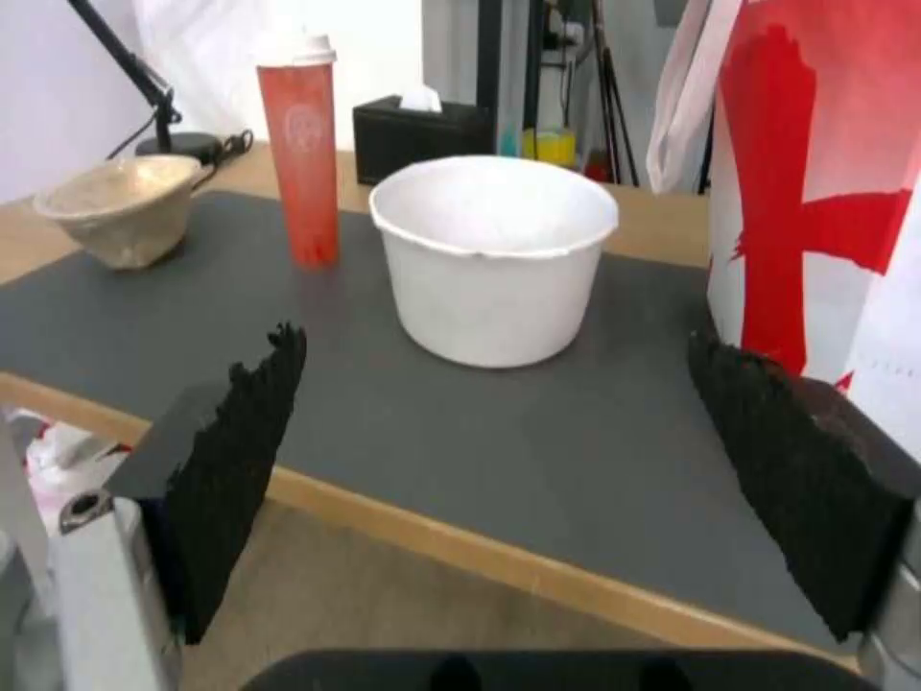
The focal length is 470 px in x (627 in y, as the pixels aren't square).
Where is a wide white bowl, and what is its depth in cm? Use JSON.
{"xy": [494, 254], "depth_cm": 35.0}
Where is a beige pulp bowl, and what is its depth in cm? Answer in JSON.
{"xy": [119, 208], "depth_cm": 47.6}
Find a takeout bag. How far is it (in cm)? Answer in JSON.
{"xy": [824, 191], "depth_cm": 24.1}
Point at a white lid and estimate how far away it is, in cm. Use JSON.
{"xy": [303, 51], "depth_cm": 46.1}
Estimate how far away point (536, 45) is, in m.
1.432
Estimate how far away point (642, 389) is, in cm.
41.3
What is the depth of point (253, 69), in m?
0.992
